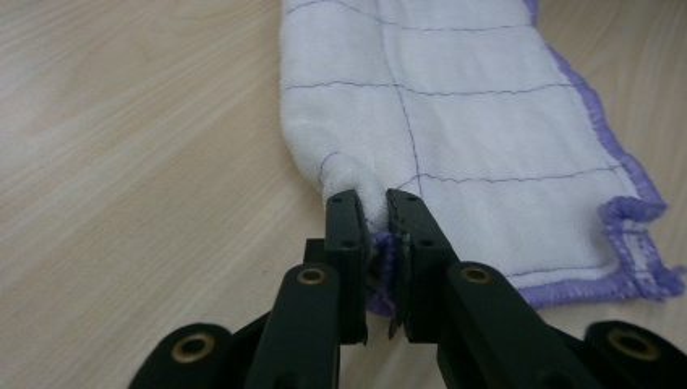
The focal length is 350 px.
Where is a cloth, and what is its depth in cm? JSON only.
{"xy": [438, 107], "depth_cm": 14.8}
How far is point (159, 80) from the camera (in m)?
0.158
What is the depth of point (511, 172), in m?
0.129
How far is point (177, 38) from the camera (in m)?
0.173
